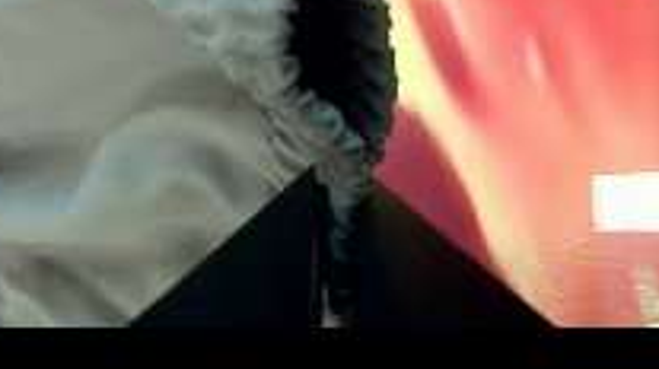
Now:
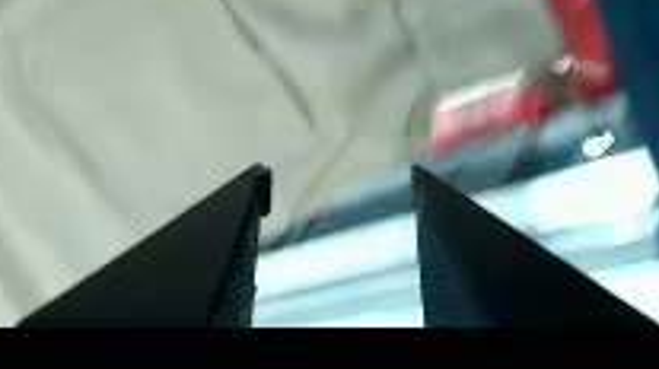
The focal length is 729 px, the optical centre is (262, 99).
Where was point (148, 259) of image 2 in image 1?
on the gripper
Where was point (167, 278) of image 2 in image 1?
on the gripper
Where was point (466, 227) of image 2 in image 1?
on the gripper
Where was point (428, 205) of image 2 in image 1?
on the gripper
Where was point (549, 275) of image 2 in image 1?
on the gripper
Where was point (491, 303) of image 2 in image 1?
on the gripper
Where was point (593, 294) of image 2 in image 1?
on the gripper
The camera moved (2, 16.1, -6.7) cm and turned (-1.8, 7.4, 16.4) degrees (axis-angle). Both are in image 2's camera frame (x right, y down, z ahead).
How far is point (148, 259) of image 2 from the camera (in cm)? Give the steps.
In image 1: it moves with the camera, so can't triangulate
Depth ≈ 11.8 cm
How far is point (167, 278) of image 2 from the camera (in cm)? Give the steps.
In image 1: it moves with the camera, so can't triangulate
Depth ≈ 11.1 cm
